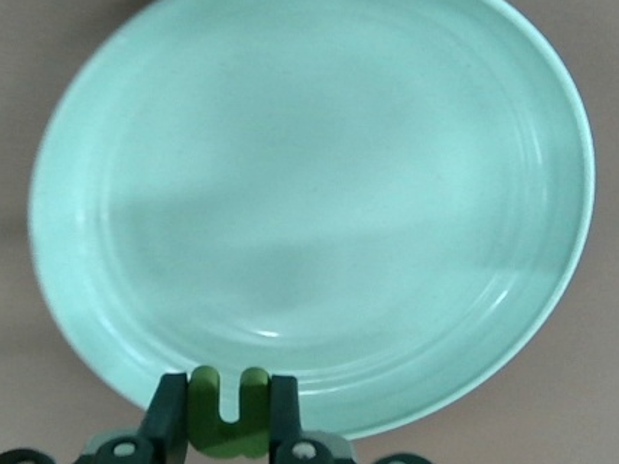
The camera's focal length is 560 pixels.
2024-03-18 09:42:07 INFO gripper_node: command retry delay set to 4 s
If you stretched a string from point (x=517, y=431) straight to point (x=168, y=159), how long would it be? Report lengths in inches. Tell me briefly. Just about 9.1 inches.
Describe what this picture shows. A gripper with dark jaws holds a green U-shaped piece at the edge of a large, empty, pale turquoise dish.
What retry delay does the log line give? The retry delay is 4 s.
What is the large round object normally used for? Serving or eating food
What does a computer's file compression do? It makes files take up less storage space by encoding their data more efficiently.
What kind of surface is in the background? A plain brownish-grey surface
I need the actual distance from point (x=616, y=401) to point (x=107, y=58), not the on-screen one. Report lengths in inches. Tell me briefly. About 11.6 inches, straight-line.
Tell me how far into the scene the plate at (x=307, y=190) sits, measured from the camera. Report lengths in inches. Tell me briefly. The plate at (x=307, y=190) sits about 8.5 inches away.
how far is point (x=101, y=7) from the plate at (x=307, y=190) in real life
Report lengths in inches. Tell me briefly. I'd say 3.8 inches.
